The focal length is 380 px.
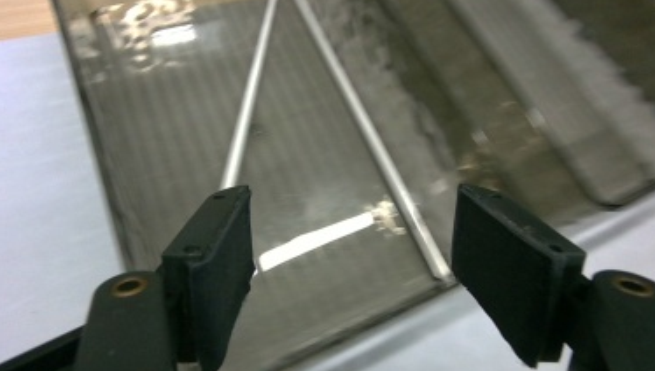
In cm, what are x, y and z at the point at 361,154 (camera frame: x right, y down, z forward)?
(2.2, -2.0, 24.4)

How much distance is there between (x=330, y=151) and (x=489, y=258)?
0.162 m

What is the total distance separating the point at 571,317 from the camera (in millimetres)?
70

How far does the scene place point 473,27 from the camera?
0.315 metres

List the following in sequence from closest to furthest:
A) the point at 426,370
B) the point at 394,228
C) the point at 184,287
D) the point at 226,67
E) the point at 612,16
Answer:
1. the point at 184,287
2. the point at 426,370
3. the point at 394,228
4. the point at 226,67
5. the point at 612,16

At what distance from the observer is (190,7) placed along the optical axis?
270 millimetres

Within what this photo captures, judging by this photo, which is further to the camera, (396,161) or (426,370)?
(396,161)

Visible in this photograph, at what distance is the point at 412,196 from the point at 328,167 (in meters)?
0.055

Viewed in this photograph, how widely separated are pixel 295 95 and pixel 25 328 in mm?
192

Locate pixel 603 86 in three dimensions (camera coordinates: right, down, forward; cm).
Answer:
(21.3, -7.6, 29.3)

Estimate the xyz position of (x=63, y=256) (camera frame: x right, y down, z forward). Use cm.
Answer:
(-13.3, 3.6, 18.9)

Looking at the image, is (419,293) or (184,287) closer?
(184,287)

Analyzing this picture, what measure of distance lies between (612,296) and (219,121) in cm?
21.5

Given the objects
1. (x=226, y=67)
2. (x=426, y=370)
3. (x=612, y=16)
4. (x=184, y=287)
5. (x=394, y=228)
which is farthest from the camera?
(x=612, y=16)

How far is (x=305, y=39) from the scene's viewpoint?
27.6 cm

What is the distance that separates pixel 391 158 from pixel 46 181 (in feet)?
0.651

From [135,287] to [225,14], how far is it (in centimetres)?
25.5

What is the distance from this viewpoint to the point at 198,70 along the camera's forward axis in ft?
0.816

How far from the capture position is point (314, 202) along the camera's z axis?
224 mm

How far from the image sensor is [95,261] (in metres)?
0.191

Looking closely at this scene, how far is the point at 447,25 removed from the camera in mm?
310

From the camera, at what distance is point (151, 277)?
0.067m

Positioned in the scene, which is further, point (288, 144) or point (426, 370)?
point (288, 144)
